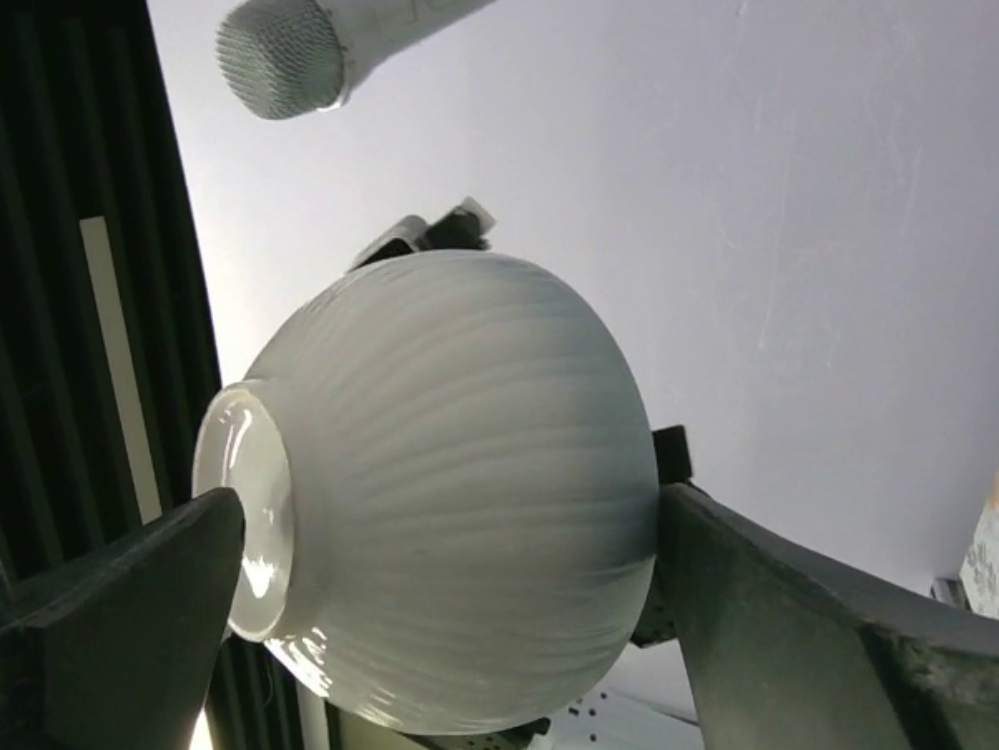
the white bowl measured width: 0.095 m
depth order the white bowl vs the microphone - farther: the microphone
